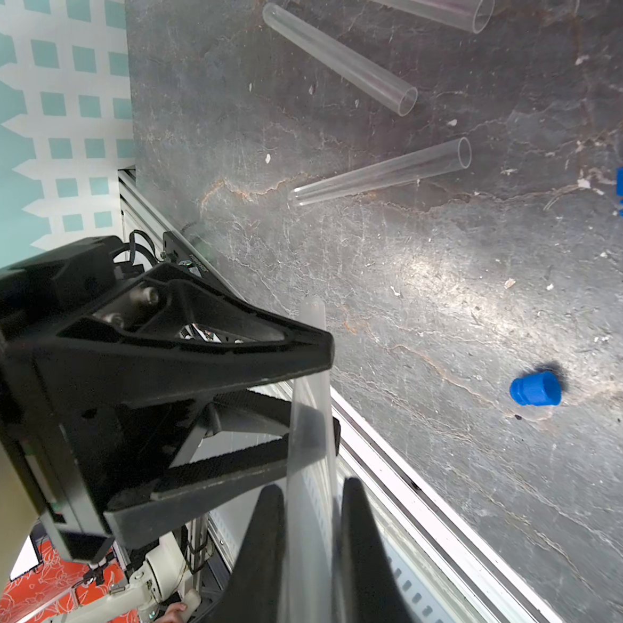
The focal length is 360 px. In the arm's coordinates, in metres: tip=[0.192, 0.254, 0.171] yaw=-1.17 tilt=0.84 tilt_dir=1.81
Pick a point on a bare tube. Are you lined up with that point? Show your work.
Bare tube: at (394, 91)
Where the gripper would land if lowered straight down: (523, 338)
Gap right in the picture ≈ -0.091 m
Gap up in the picture ≈ 0.122 m
Picture right, in the arm's axes = (cos(yaw), sin(yaw)) = (cos(-1.17), sin(-1.17)) = (0.390, -0.921)
Picture up, in the arm's axes = (-sin(yaw), cos(yaw)) = (0.921, 0.390)
Move = gap right × picture right + gap up × picture up = -0.091 × (0.390, -0.921) + 0.122 × (0.921, 0.390) = (0.077, 0.131) m
Goal = tip + move = (0.192, 0.254) + (0.077, 0.131) = (0.269, 0.385) m
Length of the move = √(0.077² + 0.131²) = 0.152 m
Lined up (within 0.02 m)? 0.152 ≥ 0.02, so no
